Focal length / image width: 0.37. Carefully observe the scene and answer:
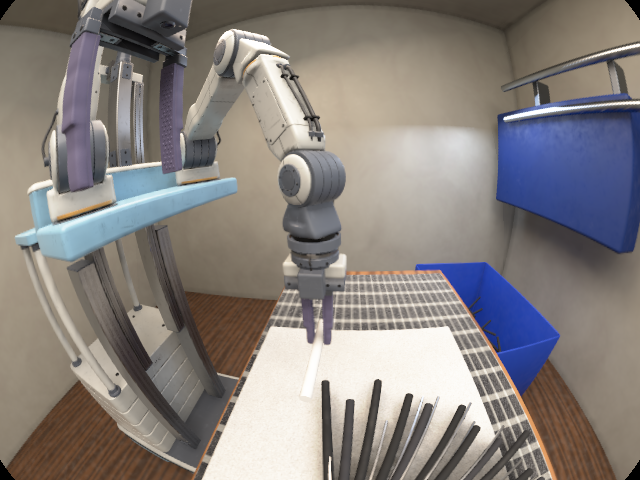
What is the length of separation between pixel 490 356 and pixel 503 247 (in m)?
1.760

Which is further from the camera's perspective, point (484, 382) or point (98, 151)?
point (484, 382)

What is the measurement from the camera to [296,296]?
0.782m

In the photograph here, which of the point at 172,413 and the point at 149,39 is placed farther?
the point at 172,413

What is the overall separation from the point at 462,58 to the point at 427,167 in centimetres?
101.7

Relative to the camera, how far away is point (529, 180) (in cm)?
99.9

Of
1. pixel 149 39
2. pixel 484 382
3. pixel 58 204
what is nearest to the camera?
pixel 149 39

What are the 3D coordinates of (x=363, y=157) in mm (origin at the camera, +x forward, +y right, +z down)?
(1602, 314, -596)

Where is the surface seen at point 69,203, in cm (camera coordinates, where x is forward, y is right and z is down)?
(21.1, -39.3, -5.7)

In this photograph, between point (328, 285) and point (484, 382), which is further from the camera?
point (484, 382)

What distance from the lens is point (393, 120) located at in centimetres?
148.3

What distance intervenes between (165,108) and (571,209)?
1475mm

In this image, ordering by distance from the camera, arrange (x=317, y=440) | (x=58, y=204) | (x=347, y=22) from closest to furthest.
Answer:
(x=58, y=204) → (x=317, y=440) → (x=347, y=22)

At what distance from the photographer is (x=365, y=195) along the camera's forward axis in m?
1.691

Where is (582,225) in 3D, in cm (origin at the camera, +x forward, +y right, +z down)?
(59.6, 123.9, -6.8)

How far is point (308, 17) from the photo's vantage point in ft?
4.109

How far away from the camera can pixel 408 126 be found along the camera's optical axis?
1482 millimetres

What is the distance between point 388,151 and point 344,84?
0.597 metres

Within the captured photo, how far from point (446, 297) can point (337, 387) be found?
1.655ft

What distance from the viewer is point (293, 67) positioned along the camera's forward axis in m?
1.424

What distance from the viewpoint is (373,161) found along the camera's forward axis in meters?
1.602

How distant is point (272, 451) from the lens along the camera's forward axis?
271 mm

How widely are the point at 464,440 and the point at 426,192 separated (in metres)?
1.658
